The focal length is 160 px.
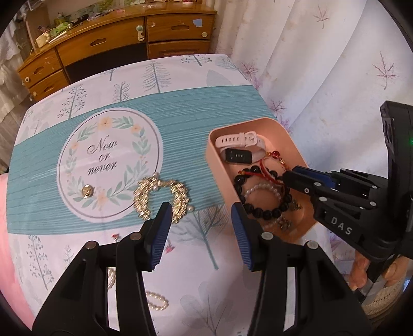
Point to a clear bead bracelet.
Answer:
(262, 187)

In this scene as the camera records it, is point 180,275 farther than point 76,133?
No

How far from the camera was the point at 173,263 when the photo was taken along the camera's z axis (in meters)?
0.172

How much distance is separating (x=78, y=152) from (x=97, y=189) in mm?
87

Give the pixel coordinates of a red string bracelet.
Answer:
(268, 165)

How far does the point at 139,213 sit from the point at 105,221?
0.054 m

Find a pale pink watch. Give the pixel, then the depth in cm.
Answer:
(241, 140), 19.3 cm

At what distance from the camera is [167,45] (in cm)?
65.7

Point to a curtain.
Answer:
(322, 64)

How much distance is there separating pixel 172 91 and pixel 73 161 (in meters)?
0.232

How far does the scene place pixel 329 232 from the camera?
208mm

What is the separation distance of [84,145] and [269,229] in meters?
0.331

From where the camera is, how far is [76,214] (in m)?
0.176

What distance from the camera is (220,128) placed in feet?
0.684

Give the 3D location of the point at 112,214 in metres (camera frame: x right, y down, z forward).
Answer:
(-0.125, 0.072, 0.187)

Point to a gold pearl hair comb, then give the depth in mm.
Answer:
(179, 197), 206 mm

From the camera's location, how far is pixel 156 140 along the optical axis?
242 millimetres

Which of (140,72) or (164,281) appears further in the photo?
(140,72)

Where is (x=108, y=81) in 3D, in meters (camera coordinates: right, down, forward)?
(-0.225, -0.196, 0.296)

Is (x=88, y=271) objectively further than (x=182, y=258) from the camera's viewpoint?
No

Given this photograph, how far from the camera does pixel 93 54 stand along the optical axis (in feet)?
1.746

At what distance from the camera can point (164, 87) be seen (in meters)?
0.297

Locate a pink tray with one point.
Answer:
(210, 154)
